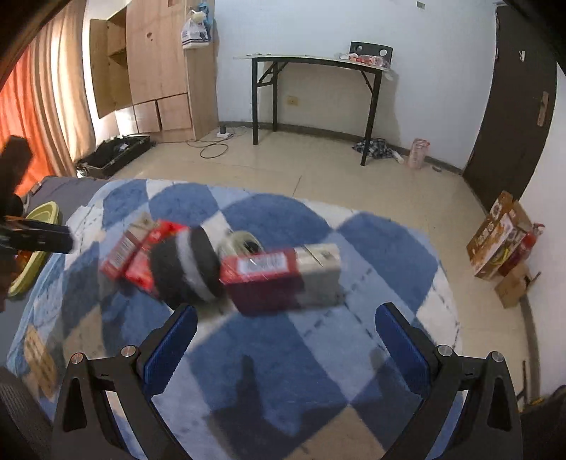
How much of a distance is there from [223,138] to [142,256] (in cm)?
176.2

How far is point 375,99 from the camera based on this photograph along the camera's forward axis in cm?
106.1

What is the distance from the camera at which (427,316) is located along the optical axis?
19.4cm

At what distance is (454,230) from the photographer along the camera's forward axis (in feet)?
3.323

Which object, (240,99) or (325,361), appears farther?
(240,99)

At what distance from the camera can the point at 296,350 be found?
17.9 centimetres

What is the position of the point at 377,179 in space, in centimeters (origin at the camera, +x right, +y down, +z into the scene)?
(63.2, -41.4, 132.1)

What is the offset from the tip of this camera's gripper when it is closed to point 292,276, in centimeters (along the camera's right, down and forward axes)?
(0.6, -1.0, 3.7)

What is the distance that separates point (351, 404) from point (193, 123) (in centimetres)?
197.8

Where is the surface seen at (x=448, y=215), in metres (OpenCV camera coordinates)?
(1.062, -0.167, 1.107)

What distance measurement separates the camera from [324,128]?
1.741 m

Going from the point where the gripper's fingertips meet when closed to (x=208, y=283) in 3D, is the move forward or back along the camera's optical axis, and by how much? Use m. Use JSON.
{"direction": "forward", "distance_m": 0.050}

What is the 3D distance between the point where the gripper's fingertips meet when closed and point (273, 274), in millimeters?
39

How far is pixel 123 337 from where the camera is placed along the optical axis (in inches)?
7.20

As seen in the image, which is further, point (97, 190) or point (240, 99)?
point (240, 99)

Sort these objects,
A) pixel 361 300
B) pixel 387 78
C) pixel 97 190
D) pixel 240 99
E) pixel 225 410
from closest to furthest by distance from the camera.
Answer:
pixel 225 410 → pixel 361 300 → pixel 97 190 → pixel 387 78 → pixel 240 99

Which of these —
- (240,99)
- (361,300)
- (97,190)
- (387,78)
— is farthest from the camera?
(240,99)

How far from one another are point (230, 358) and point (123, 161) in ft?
6.445

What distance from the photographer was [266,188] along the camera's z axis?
119.8 cm

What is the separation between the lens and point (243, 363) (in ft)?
0.571

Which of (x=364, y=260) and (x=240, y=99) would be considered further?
(x=240, y=99)

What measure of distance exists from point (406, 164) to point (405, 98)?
58.1 centimetres

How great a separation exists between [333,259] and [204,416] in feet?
0.588

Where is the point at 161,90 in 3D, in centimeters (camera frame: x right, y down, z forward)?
(-101.4, -127.1, 132.1)

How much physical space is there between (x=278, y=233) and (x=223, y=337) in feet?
0.451

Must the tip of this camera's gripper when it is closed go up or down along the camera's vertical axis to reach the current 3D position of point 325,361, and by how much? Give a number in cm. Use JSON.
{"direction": "down", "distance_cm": 6.9}

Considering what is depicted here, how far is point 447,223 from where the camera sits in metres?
1.053
